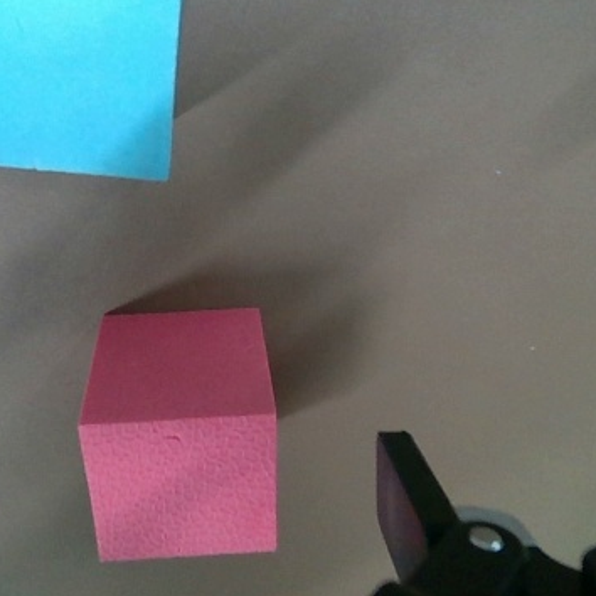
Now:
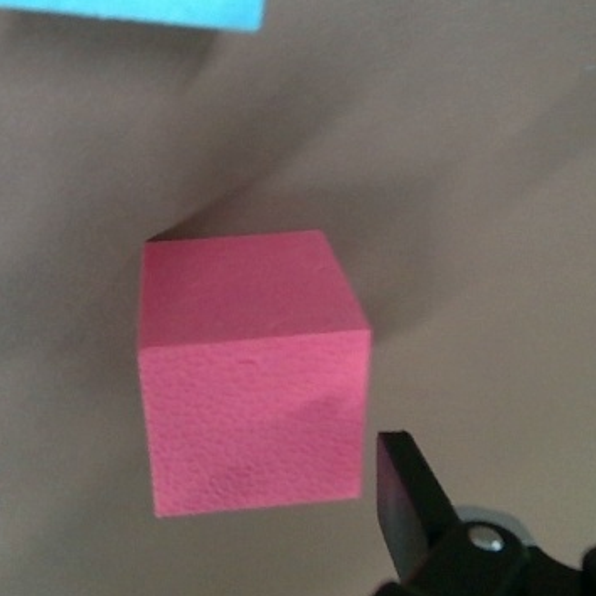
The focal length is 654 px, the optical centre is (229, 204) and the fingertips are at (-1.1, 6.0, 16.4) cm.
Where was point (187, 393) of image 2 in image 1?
[122, 461]
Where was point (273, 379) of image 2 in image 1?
[195, 452]
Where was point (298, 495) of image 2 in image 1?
[222, 547]
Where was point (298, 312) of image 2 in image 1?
[219, 394]
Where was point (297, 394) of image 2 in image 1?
[216, 465]
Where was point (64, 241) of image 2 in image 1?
[33, 313]
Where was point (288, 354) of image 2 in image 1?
[206, 432]
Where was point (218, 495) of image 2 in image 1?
[152, 545]
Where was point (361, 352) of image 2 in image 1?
[269, 432]
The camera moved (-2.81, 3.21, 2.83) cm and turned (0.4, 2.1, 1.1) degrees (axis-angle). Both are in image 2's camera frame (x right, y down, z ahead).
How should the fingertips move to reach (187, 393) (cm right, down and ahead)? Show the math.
Same point in image 1: (122, 461)
Lens distortion: small
With the camera's turn undone = (122, 461) rotated by (-0.4, -2.1, -1.1) degrees = (102, 470)
Shift in x = 102 - 187 = -85 px
Pixels from centre = 102 - 229 = -127 px
Depth = (focal length * move right - pixels from centre * move ahead) / shift = (654 * (-2.81) - (-127) * 2.83) / (-85) = (-1837.74 - (-359.41)) / (-85) = -1478.33 / (-85) = 17.4 cm
Right of the camera = (x - centre x) * depth / focal length = (187 - 229) * 17.4 / 654 = -1.1 cm
Down from the camera = (y - centre y) * depth / focal length = (393 - 204) * 17.4 / 654 = 5.0 cm
From the fingertips = (right, down, depth) - fingertips = (-1.1, 5.0, 17.4) - (-1.1, 6.0, 16.4) = (0.0, -1.0, 1.0) cm
If I closed now, would that point be between the fingertips? maybe
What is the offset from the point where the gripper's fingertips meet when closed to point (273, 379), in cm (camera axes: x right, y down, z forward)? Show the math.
Same point in image 1: (195, 452)
Lens distortion: small
With the camera's turn undone = (195, 452) rotated by (-0.4, -2.1, -1.1) degrees = (176, 459)
Shift in x = 176 - 273 = -97 px
Pixels from centre = 176 - 229 = -53 px
Depth = (focal length * move right - pixels from centre * move ahead) / shift = (654 * (-2.81) - (-53) * 2.83) / (-97) = (-1837.74 - (-149.99)) / (-97) = -1687.75 / (-97) = 17.4 cm
Right of the camera = (x - centre x) * depth / focal length = (273 - 229) * 17.4 / 654 = 1.2 cm
Down from the camera = (y - centre y) * depth / focal length = (379 - 204) * 17.4 / 654 = 4.7 cm
From the fingertips = (right, down, depth) - fingertips = (1.2, 4.7, 17.4) - (-1.1, 6.0, 16.4) = (2.3, -1.3, 1.0) cm
If I closed now, would that point be between the fingertips? maybe
